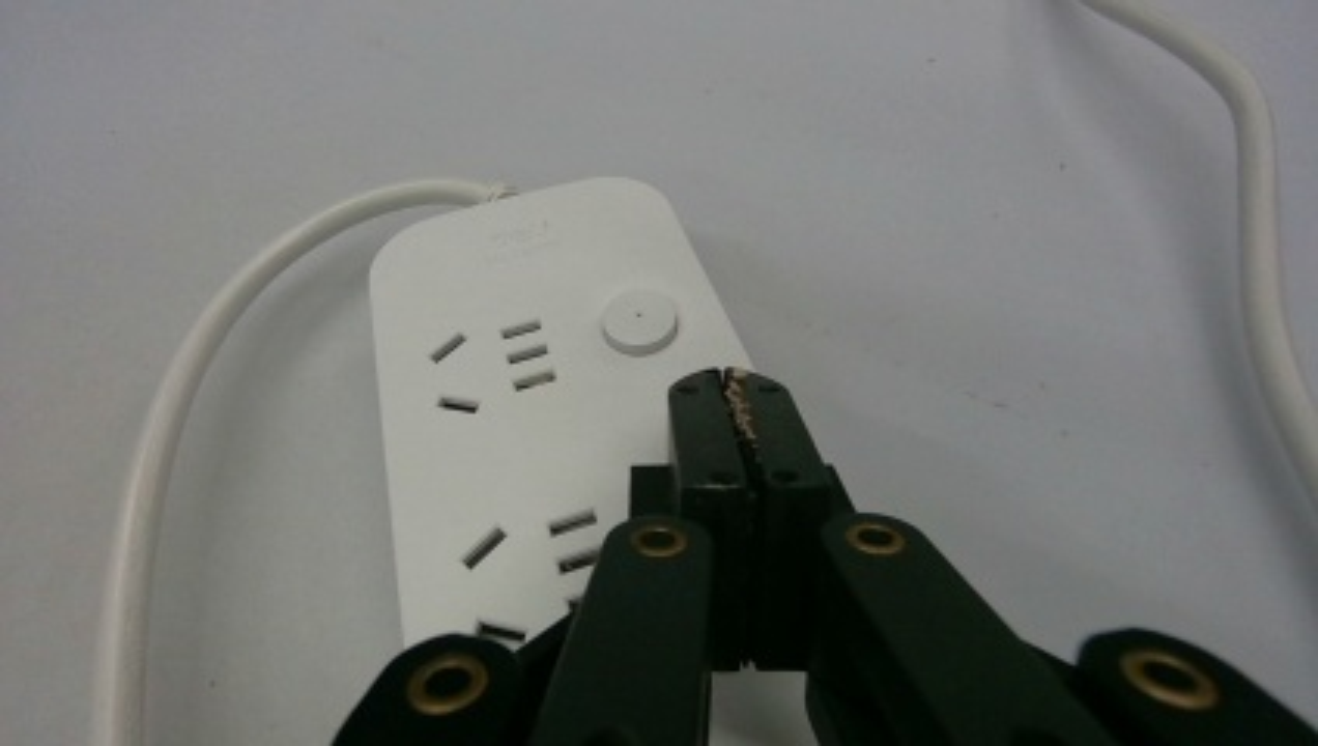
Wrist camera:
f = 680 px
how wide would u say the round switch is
Approx. 0.6 inches

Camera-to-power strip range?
Approx. 4.8 inches

